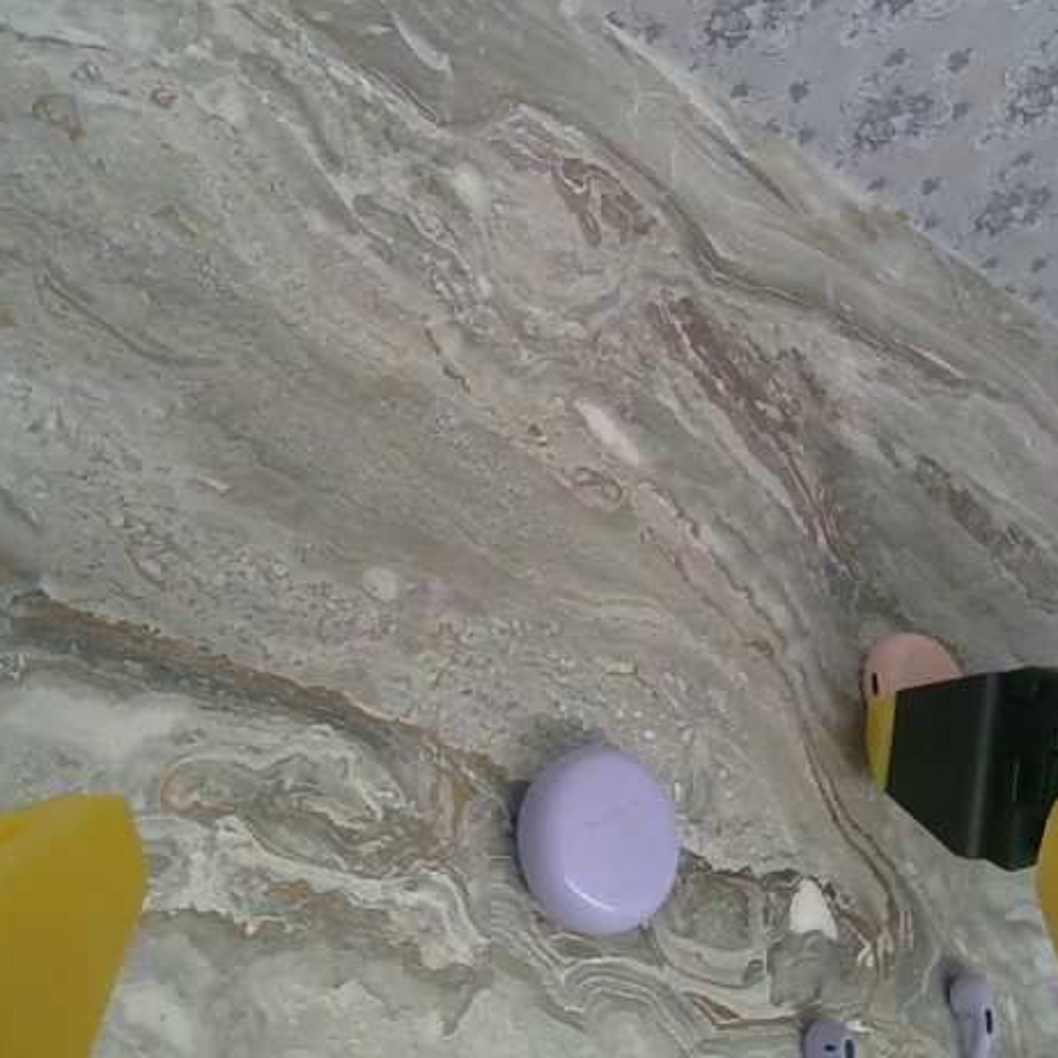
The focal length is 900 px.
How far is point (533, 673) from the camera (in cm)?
27.6
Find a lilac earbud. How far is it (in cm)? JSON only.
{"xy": [969, 994], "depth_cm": 31.5}
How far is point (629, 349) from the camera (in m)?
0.364
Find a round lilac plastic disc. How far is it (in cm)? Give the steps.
Location: (597, 818)
Edge pixels: (585, 750), (611, 931)
Size in pixels = √((611 − 585)² + (931 − 750)²) = 183 px
Physical size ≈ 4.8 cm
Depth = focal length × physical size / size in pixels = 900 × 4.8 / 183 = 23.6 cm
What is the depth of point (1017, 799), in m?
0.280
